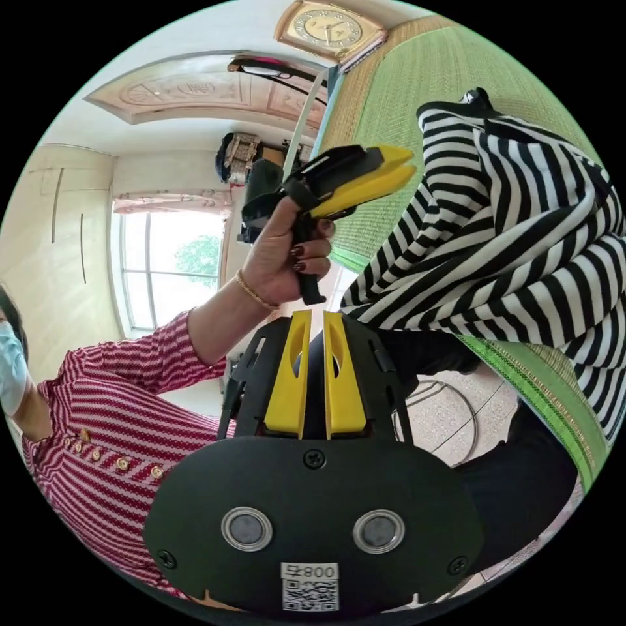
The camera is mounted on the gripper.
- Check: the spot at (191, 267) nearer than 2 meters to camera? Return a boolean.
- False
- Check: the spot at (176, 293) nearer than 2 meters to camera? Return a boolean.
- False
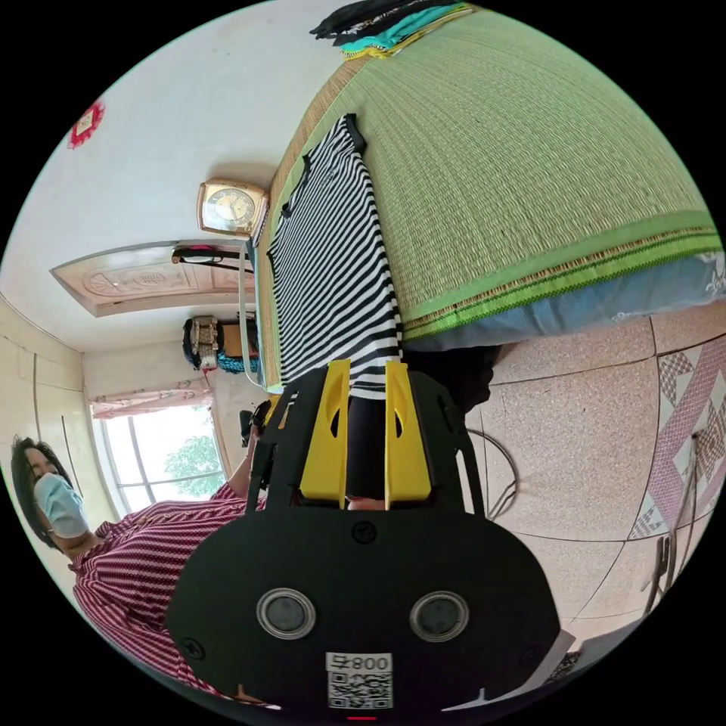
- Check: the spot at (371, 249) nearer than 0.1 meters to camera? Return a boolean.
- False
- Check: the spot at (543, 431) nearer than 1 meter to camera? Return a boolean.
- True
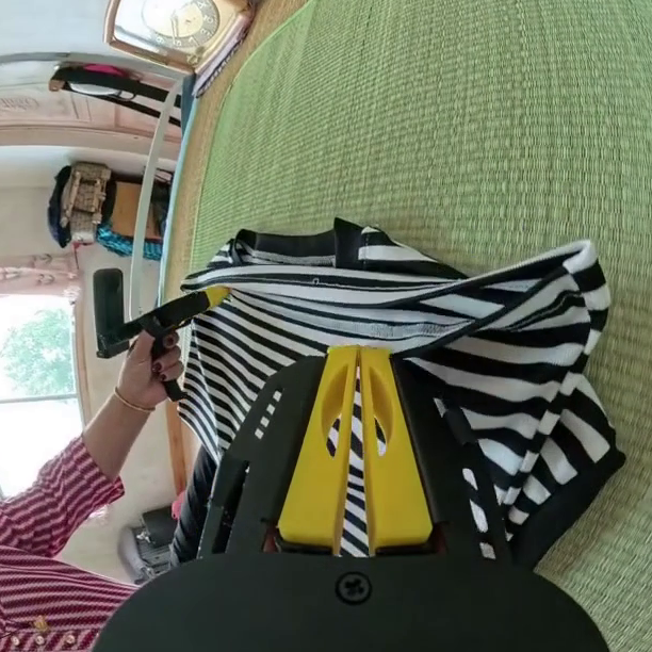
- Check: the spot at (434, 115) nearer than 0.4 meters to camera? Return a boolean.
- True
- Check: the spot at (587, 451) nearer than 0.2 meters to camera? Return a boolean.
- True
